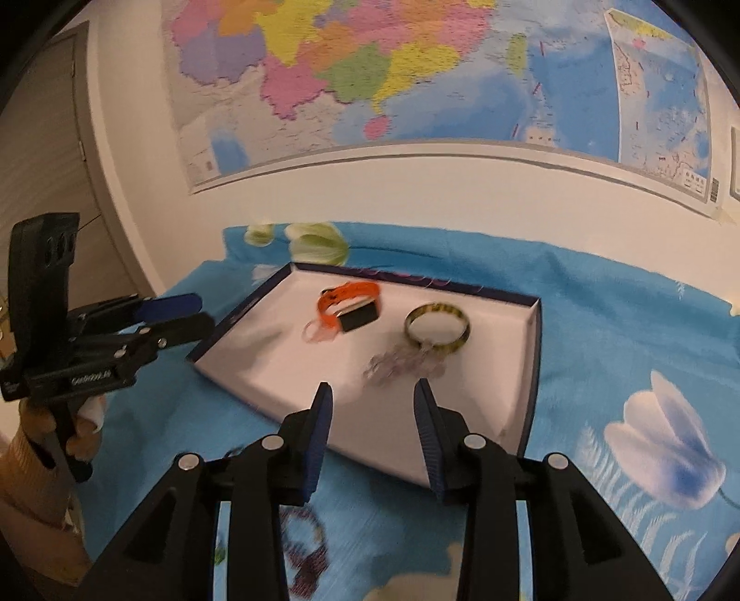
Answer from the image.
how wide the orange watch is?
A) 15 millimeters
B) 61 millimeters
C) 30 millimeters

B

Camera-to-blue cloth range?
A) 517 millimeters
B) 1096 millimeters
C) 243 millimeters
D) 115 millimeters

C

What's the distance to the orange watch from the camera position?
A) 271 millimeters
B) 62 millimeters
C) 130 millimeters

A

